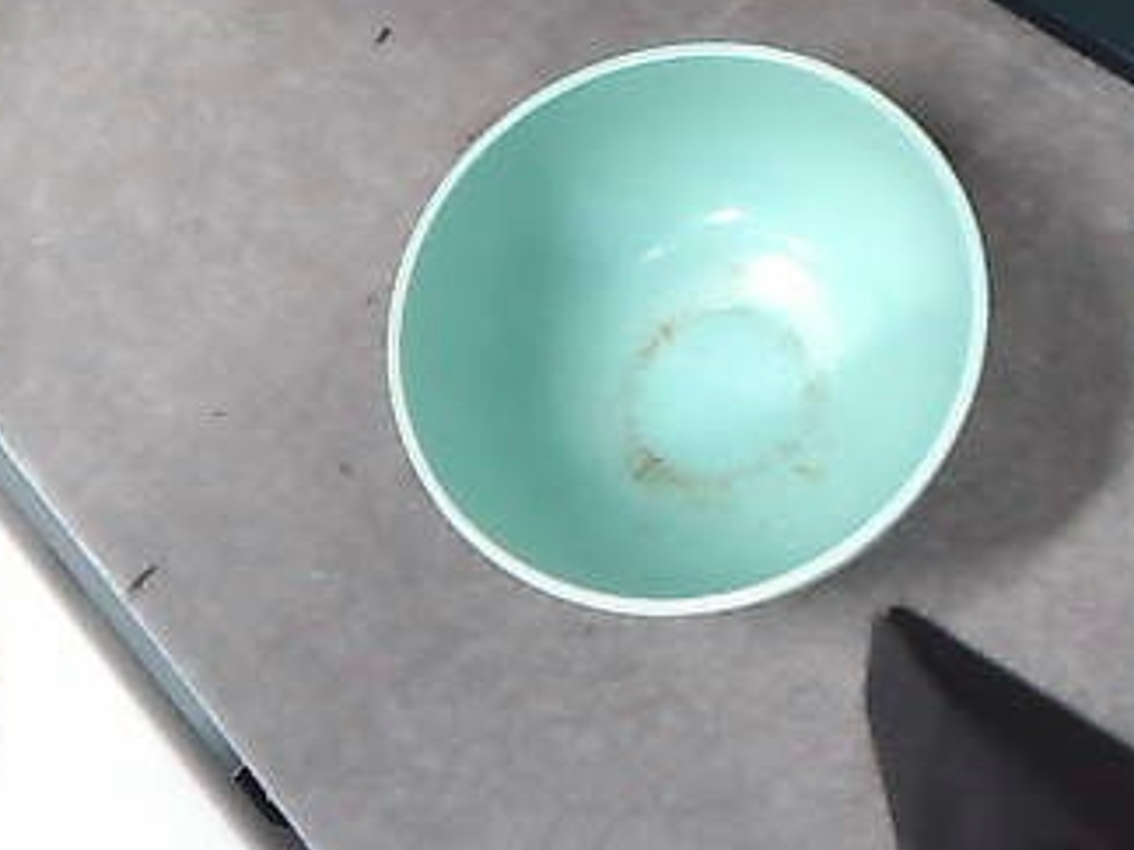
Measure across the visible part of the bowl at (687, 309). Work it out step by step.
True size ≈ 11.9 cm
Opposite edges: (390, 330), (985, 330)
Size in the image = 985 - 390 = 595 px
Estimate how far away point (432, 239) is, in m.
0.342
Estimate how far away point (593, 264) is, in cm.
37.0
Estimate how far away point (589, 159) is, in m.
0.354
